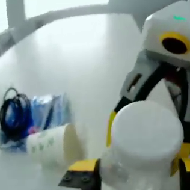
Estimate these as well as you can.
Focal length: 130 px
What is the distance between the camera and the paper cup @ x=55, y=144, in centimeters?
17.2
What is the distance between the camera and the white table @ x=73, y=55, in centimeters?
52.3
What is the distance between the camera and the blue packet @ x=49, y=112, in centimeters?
27.8
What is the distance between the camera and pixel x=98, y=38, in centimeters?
65.7
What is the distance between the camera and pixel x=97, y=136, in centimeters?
23.5
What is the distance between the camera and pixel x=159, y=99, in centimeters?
27.9
